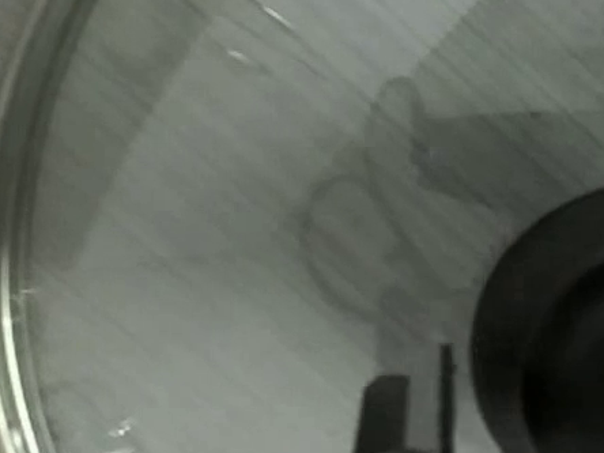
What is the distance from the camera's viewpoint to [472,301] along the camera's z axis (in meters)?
0.215

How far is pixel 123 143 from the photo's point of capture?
22.2cm

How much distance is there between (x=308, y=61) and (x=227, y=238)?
4.2 cm

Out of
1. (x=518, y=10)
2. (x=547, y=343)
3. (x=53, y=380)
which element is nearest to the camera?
(x=547, y=343)

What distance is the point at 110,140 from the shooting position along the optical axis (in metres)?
0.223

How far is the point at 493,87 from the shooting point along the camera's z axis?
209 mm

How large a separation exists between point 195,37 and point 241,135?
2.2 cm

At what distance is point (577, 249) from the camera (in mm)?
167

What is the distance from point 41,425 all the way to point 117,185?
5.8 centimetres

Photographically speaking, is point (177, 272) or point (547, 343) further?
point (177, 272)

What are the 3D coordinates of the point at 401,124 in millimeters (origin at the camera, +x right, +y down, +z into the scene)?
(21, -22, 212)

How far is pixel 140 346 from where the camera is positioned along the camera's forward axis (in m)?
0.229

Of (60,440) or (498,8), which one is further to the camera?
(60,440)

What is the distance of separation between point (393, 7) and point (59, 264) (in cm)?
9.1

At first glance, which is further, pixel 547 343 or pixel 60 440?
pixel 60 440

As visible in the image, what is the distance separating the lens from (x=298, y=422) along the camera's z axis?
226 millimetres

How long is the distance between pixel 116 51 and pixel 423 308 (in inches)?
3.32

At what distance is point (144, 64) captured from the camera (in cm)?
21.9

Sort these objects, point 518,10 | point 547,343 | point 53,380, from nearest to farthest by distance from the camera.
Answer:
1. point 547,343
2. point 518,10
3. point 53,380

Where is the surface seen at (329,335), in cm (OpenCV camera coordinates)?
(0.6, 2.4, 22.1)

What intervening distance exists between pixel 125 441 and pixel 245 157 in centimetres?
7.1

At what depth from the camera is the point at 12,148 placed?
0.223 m

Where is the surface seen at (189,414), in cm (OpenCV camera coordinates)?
(-2.5, 4.3, 22.9)
